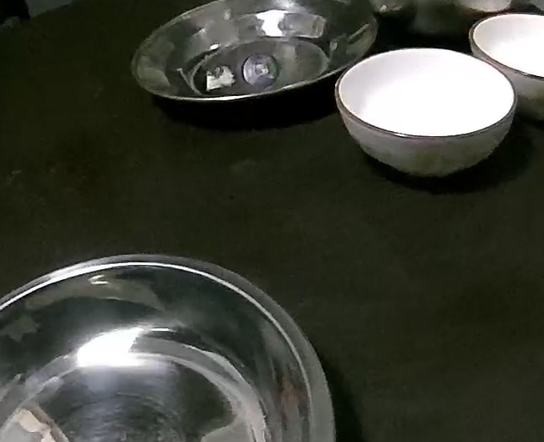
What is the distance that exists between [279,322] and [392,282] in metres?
0.09

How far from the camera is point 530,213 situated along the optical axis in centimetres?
27.4

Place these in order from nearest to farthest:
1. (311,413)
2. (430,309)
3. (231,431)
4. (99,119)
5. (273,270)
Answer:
(311,413) → (231,431) → (430,309) → (273,270) → (99,119)

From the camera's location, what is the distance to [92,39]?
51.0 centimetres

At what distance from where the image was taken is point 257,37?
0.43m

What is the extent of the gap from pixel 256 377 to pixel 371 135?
0.446 ft

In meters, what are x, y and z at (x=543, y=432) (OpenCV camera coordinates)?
(0.096, 0.069, 0.192)

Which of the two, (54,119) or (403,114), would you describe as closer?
(403,114)

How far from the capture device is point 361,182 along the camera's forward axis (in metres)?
0.30

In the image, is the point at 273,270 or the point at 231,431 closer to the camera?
the point at 231,431

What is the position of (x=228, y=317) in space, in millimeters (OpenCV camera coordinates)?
(-14, 31, 199)

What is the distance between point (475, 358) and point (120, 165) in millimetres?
224

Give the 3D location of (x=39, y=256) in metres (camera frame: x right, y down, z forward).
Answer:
(-0.119, 0.015, 0.304)

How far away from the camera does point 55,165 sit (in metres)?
0.37

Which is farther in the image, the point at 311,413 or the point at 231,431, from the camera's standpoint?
the point at 231,431

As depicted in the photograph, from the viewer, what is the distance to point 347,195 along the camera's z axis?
30.0cm

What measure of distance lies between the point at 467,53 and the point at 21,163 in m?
0.30

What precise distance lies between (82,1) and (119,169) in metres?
0.34

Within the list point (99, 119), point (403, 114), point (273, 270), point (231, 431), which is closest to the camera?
point (231, 431)

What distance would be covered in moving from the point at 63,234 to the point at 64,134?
0.351ft

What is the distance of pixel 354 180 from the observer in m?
0.31

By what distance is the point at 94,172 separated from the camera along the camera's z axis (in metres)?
0.35

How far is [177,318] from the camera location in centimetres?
21.0
